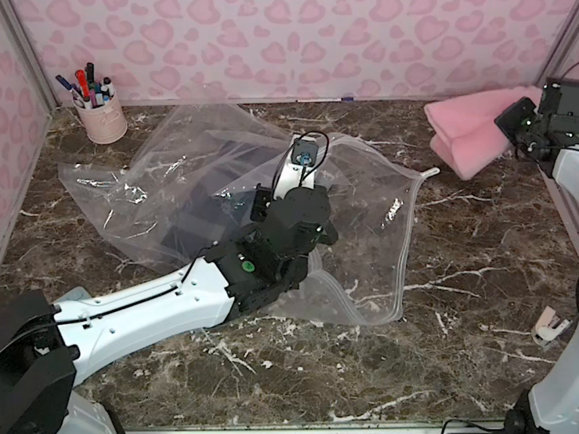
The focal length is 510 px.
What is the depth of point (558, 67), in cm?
115.8
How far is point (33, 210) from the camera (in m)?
1.05
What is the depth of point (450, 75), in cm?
122.6
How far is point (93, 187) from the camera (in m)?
1.00
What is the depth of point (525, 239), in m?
1.00
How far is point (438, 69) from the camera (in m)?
1.22
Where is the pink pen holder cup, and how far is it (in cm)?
(108, 122), 110.4 cm
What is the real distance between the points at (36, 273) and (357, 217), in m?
0.63
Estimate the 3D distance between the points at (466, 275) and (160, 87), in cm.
80.2
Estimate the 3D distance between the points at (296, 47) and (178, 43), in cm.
26.8
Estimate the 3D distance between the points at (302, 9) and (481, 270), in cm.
63.6
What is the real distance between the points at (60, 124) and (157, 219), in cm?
42.9
